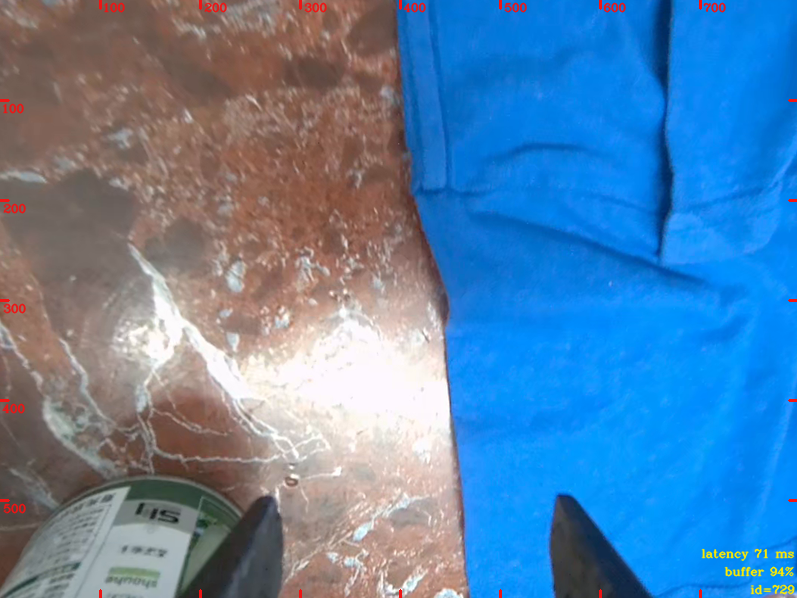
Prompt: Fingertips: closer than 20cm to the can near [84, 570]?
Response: Yes.

